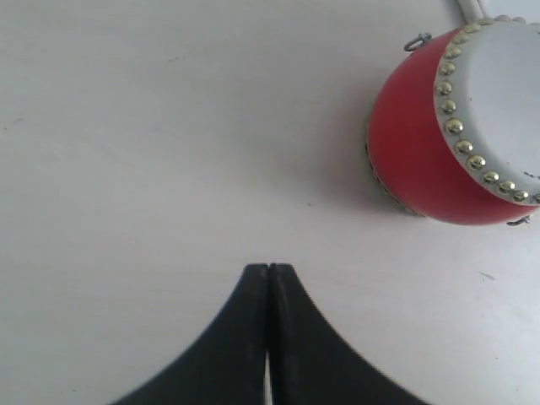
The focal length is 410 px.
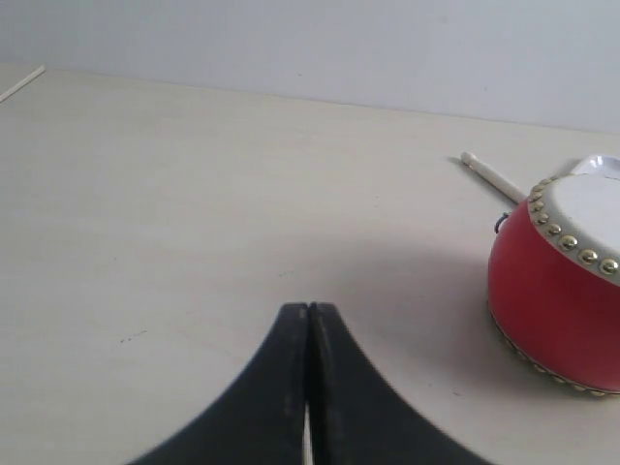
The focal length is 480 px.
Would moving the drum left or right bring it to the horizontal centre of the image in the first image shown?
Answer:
left
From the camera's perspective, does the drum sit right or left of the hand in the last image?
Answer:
right
